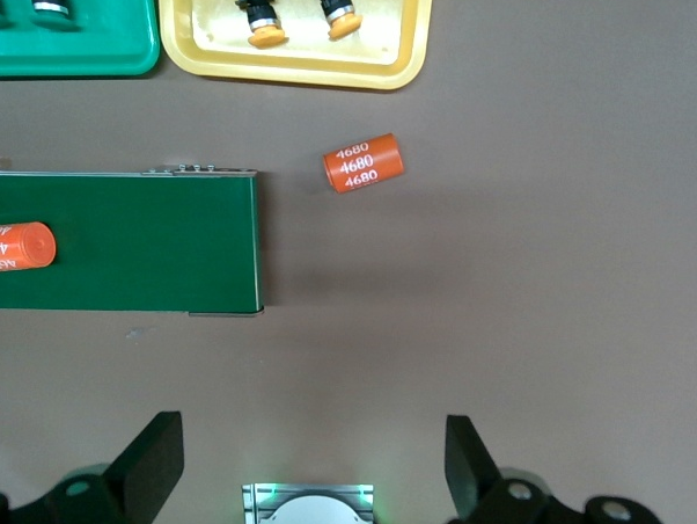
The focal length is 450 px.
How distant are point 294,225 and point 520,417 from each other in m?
0.418

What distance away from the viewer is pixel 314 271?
1.832ft

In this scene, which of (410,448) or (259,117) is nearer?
(259,117)

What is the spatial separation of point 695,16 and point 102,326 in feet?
2.534

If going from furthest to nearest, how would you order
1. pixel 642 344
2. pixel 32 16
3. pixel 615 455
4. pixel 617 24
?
pixel 615 455, pixel 642 344, pixel 617 24, pixel 32 16

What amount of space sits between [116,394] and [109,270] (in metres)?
0.231

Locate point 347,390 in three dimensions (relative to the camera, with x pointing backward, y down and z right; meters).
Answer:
(-0.617, 0.176, -0.001)

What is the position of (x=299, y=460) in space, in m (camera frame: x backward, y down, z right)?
(-0.658, 0.293, -0.073)

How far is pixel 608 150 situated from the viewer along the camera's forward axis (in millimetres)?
510

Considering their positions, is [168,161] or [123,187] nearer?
[123,187]

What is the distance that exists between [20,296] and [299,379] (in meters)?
0.342

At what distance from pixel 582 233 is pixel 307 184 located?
33.9 centimetres

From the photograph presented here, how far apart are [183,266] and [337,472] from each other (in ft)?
1.296

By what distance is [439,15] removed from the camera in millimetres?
463

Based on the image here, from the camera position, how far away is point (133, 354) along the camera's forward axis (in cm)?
59.6

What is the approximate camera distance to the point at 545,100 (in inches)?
19.37

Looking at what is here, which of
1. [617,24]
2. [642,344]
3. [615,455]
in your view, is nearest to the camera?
[617,24]

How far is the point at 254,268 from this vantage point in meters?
0.486

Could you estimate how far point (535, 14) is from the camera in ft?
1.521

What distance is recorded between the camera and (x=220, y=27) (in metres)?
0.465

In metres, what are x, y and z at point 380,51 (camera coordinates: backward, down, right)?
(-0.474, -0.223, 0.034)

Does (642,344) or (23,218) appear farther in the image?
(642,344)

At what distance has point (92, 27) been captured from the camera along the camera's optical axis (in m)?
0.465
